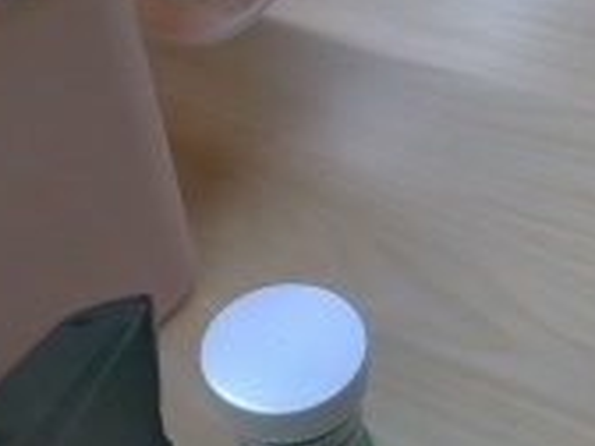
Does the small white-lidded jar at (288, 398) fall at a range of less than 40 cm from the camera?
yep
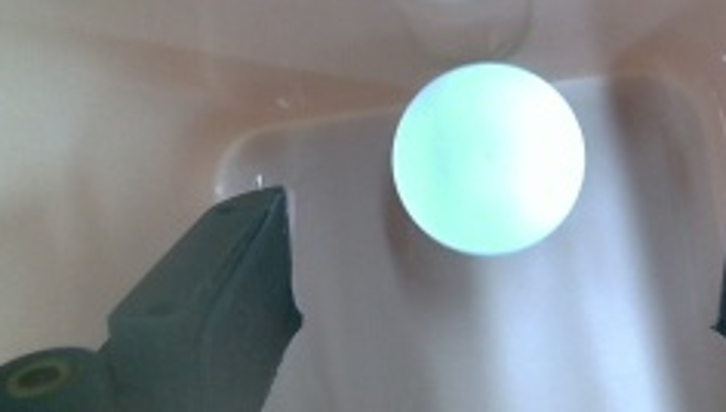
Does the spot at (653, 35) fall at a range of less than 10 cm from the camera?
nope
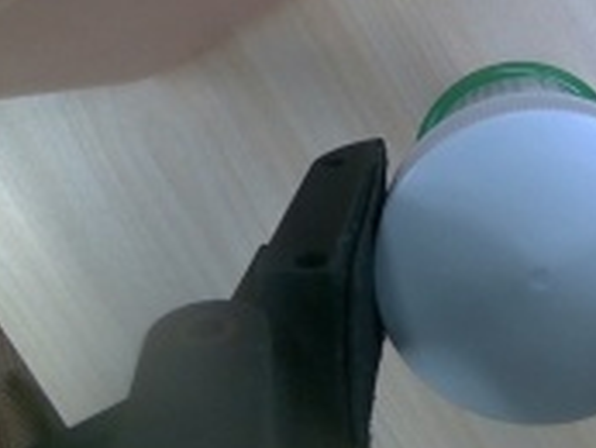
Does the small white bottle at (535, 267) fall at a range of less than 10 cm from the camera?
yep
